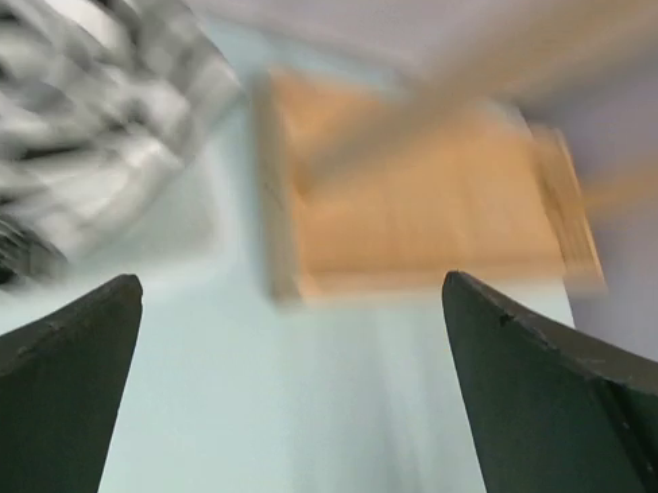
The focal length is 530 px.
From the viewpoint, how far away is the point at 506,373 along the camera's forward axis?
110mm

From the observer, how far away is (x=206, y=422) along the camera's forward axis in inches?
17.50

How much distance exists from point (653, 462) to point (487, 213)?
0.727 m

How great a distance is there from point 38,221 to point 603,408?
1.099 feet

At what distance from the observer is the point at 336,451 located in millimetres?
515

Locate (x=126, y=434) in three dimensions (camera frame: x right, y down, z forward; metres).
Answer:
(-0.157, 0.145, 0.403)

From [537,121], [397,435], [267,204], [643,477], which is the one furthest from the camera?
[537,121]

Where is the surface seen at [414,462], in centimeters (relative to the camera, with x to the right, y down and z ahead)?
(9.0, 22.8, 57.1)

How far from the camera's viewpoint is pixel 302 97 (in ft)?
1.986

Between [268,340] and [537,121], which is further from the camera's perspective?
[537,121]

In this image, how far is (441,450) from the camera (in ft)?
1.965

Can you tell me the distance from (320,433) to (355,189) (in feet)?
0.886

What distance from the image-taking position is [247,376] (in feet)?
1.569

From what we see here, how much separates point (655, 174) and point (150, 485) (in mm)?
774

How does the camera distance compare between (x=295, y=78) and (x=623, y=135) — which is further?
(x=623, y=135)

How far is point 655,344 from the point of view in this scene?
0.786 m

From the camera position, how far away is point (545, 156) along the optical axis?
2.795 ft

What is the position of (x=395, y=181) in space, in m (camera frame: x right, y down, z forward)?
(0.083, -0.082, 0.663)

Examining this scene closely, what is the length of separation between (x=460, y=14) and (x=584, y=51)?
1.653 feet

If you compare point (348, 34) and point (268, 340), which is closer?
point (268, 340)

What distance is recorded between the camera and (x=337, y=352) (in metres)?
0.547

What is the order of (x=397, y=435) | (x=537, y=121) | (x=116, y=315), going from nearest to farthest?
(x=116, y=315)
(x=397, y=435)
(x=537, y=121)

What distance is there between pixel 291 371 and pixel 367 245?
6.81 inches
